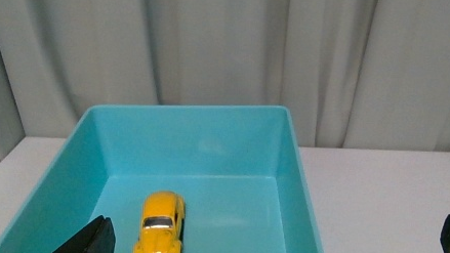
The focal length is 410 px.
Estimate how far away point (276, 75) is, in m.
0.525
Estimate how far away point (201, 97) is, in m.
0.536
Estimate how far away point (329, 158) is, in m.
0.586
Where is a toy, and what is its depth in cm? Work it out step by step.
Position in the image: (158, 248)
Edge pixels: (139, 229), (181, 232)
Size in the image = √((181 − 139)² + (232 − 229)²) = 42 px
Physical size ≈ 4.1 cm
Distance from the camera = focal length × physical size / size in the image = 410 × 4.1 / 42 = 40.0 cm
